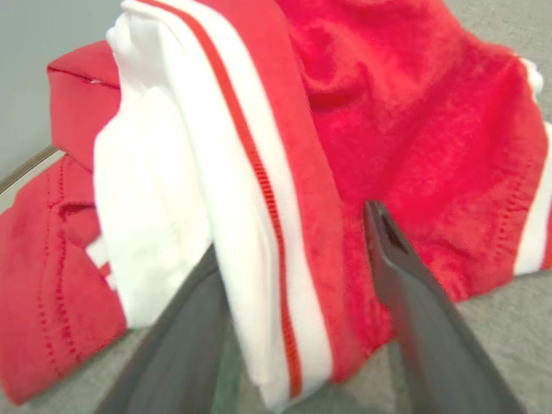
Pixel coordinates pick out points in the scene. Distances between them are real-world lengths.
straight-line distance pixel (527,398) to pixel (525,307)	2 centimeters
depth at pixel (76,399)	10 centimeters
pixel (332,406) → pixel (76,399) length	8 centimeters
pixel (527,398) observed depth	7 centimeters
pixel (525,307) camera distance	8 centimeters
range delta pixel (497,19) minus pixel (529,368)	9 centimeters
